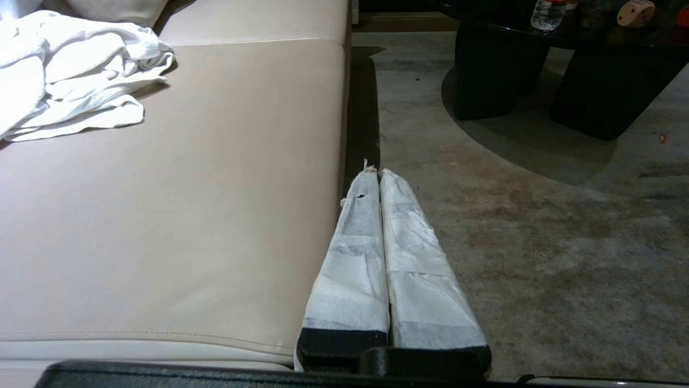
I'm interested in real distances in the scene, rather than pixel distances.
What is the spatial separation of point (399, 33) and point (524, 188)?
142.7 cm

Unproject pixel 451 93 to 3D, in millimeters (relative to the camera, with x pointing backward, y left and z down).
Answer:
(-1493, -463, -448)

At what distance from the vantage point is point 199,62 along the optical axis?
0.754 meters

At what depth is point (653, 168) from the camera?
3.568ft

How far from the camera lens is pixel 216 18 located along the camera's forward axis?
997 mm

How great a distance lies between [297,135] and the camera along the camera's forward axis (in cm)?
54.6

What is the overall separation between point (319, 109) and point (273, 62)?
0.228 m

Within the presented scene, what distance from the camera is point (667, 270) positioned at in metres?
0.830

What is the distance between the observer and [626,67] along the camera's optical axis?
1056mm

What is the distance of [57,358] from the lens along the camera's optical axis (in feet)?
1.038

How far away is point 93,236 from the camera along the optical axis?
41.4cm

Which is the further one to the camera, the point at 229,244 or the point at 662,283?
the point at 662,283

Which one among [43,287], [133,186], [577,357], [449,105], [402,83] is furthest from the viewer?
[402,83]

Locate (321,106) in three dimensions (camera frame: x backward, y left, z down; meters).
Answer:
(-0.613, 0.039, -0.161)

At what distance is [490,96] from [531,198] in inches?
17.26

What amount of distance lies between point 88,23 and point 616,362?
1277 millimetres

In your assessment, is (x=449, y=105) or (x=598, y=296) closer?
(x=598, y=296)

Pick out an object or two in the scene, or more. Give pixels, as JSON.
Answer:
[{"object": "tan wooden die", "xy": [635, 13]}]
